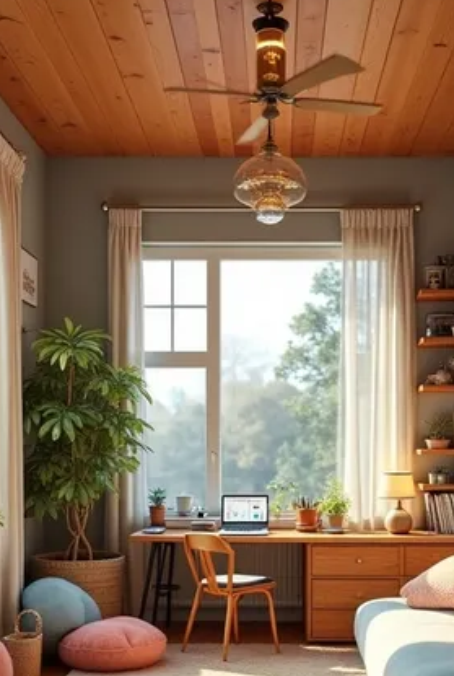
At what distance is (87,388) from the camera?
624 centimetres

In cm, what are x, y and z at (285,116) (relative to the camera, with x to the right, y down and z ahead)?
(33, -124, 601)

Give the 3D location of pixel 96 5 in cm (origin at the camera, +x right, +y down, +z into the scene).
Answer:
(-55, -139, 455)

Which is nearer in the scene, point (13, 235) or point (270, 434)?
point (13, 235)

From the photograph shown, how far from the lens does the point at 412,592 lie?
17.0ft

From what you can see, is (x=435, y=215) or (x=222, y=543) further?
(x=435, y=215)

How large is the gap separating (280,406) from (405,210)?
151 centimetres

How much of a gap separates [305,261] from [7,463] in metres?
2.55

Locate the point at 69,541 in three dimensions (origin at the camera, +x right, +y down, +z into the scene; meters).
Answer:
(-1.01, 1.30, 6.74)

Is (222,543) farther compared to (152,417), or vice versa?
(152,417)

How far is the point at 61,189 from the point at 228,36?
7.92 feet

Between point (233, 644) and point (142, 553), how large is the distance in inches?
34.1

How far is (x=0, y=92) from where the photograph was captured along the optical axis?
5689 mm

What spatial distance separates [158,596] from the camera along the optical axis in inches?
258

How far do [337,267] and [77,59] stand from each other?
2526mm

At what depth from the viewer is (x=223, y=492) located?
6918 mm

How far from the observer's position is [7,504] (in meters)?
5.52

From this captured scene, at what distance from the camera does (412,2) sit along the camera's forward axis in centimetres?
446

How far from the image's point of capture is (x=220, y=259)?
7.07 metres

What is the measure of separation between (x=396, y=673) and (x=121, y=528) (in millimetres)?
3049

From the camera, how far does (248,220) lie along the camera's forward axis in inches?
275
